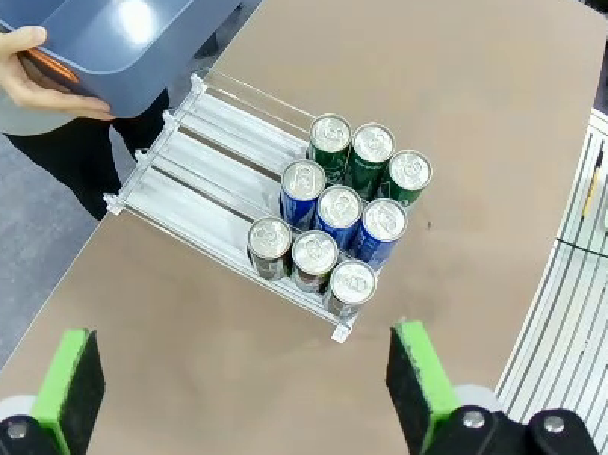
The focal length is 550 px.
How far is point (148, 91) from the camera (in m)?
0.543
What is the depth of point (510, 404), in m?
0.739
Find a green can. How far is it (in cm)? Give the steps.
Location: (372, 142)
Edge pixels: (351, 152), (385, 167)
Size in pixels = sqrt((385 - 351)^2 + (167 - 152)^2) = 37 px
Actual size ≈ 4.5 cm
Distance from the camera = focal length * actual size / size in pixels = 550 * 4.5 / 37 = 66.9 cm
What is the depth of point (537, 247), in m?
0.709
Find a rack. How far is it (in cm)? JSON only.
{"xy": [207, 177], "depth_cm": 77.8}
